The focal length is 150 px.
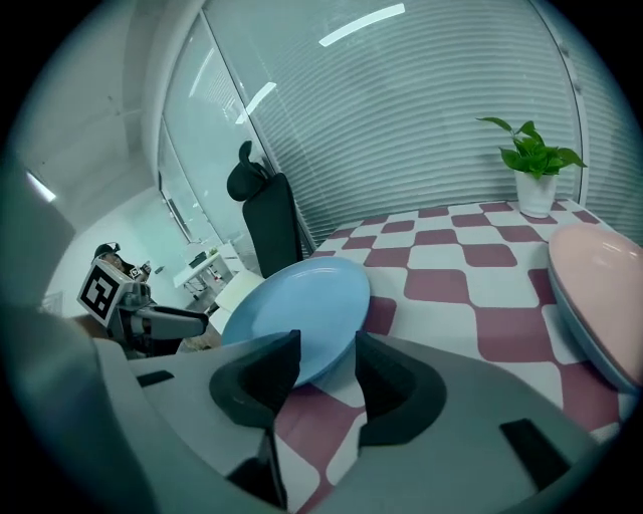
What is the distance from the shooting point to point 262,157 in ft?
1.820

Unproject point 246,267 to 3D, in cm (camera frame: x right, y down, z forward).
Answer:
(-51.5, 7.7, 95.6)

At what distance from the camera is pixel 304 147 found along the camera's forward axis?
487 millimetres

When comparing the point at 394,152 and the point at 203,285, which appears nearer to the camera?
the point at 394,152

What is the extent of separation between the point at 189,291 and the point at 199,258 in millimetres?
1232

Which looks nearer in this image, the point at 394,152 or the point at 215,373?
the point at 215,373

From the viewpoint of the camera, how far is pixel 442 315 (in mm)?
138

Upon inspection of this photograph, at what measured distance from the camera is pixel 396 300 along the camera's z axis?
0.187 metres

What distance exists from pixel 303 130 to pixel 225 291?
79.4 centimetres

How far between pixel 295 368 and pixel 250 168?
1.740 ft

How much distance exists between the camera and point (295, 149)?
19.91 inches

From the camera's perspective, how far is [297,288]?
11.25 inches

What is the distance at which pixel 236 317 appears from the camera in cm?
24.1

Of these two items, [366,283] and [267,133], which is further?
[267,133]

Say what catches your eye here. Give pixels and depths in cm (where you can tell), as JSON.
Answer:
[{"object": "blue plate", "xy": [300, 316], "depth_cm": 23.1}, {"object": "pink plate", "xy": [603, 302]}]

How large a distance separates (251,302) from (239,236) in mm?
954

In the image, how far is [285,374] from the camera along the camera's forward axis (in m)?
0.081

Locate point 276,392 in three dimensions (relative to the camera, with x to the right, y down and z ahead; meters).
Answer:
(-0.028, 0.081, 0.070)
